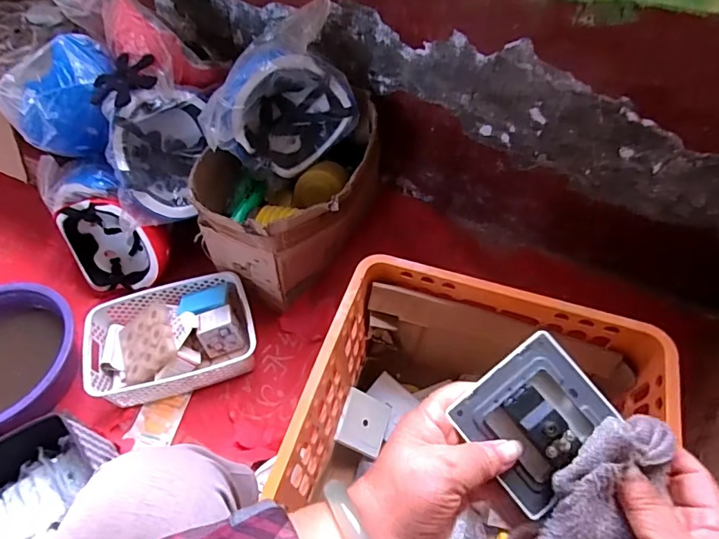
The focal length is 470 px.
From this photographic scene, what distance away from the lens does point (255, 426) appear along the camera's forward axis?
81.1 centimetres

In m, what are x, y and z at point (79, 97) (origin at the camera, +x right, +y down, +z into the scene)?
(-0.492, -0.302, 0.781)

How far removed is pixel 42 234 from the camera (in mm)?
1034

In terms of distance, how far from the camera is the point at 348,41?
838 millimetres

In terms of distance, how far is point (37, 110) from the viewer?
74.9 centimetres

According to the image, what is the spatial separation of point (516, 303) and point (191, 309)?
58.7 cm

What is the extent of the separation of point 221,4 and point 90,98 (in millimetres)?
322

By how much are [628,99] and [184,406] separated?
87.6 centimetres

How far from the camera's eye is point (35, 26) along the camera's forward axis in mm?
967

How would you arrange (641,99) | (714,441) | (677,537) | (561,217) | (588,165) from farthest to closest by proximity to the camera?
(561,217) > (588,165) > (641,99) > (714,441) > (677,537)

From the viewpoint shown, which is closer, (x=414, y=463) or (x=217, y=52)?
(x=414, y=463)

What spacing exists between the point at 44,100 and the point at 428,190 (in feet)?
2.484

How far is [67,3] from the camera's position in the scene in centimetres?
78.2

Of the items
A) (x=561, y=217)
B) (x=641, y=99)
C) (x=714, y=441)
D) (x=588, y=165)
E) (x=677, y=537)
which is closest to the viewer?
(x=677, y=537)

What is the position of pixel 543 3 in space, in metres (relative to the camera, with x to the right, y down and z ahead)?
(0.248, -0.361, 0.656)

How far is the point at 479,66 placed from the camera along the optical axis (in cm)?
76.5

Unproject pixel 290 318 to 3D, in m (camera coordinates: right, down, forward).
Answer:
(-0.138, 0.098, 0.917)

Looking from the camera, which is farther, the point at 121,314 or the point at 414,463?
the point at 121,314

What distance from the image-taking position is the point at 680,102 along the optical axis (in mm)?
684

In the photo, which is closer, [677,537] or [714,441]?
[677,537]

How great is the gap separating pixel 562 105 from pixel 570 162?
0.109m

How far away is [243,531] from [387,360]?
576mm

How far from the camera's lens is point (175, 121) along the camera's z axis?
0.862 m
